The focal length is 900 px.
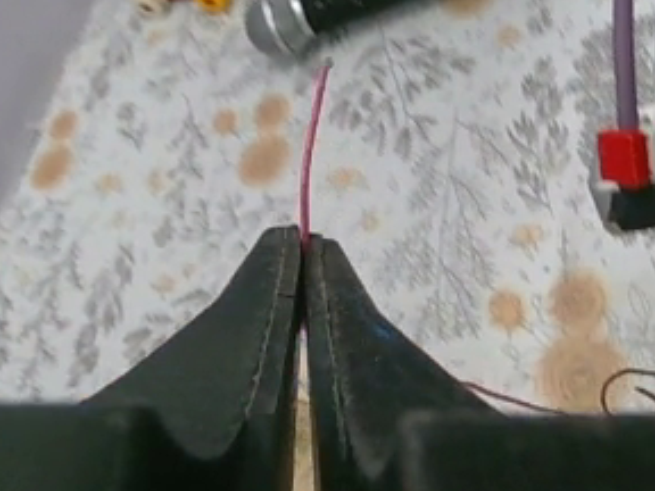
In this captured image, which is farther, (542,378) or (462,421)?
(542,378)

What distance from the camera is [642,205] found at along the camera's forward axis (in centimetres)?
31.9

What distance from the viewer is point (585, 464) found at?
0.034 metres

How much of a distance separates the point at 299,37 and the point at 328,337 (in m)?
0.544

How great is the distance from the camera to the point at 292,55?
65.0 cm

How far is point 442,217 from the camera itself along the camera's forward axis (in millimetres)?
539

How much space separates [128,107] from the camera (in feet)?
2.309

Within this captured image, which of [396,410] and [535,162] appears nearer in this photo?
[396,410]

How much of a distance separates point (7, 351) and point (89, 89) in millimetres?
226

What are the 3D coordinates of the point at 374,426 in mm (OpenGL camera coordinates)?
(4, -14, -73)

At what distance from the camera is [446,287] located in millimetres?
518

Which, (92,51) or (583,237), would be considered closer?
(583,237)

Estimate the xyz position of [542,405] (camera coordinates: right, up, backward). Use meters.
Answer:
(0.110, -0.081, -0.468)

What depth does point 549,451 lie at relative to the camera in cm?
3.4

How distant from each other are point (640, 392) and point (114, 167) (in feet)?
1.357

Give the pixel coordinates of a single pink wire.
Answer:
(310, 142)

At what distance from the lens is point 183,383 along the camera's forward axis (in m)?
0.085

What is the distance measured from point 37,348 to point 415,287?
28.2 cm
